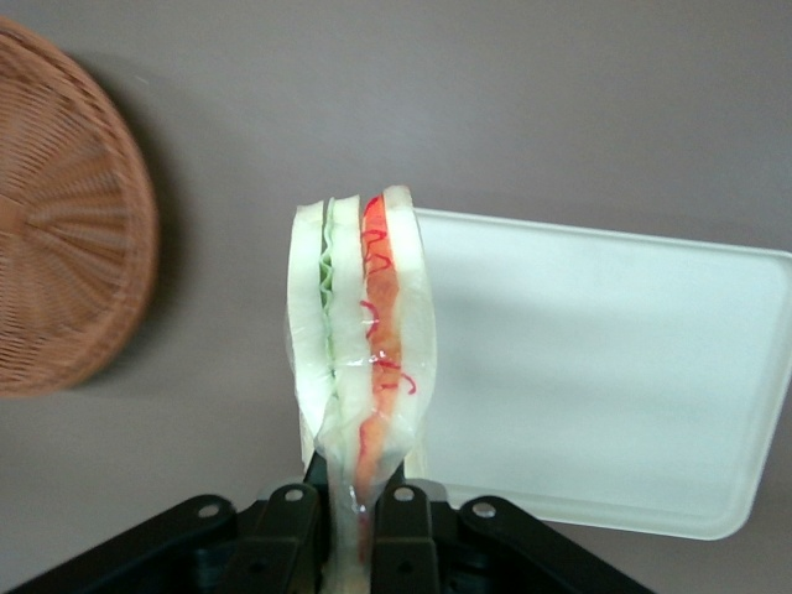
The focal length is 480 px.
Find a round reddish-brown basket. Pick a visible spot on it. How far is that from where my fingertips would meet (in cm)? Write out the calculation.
Where the fingertips would meet: pixel (363, 457), depth ~ 16.3 cm
Round reddish-brown basket: pixel (62, 235), depth ~ 40.1 cm
Forward = object depth - fingertip depth = 40.1 - 16.3 = 23.8 cm
Right of the fingertips ~ -27.1 cm
Down from the fingertips ~ -10.9 cm
Straight-line distance = sqrt(forward**2 + right**2 + down**2) = sqrt(23.8**2 + (-27.1)**2 + (-10.9)**2) = 37.7 cm
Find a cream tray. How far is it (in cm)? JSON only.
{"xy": [593, 371], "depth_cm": 41.5}
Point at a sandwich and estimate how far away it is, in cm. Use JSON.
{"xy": [359, 335], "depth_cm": 14.5}
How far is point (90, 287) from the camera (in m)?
0.408
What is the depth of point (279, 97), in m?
0.384
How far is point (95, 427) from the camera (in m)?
0.453
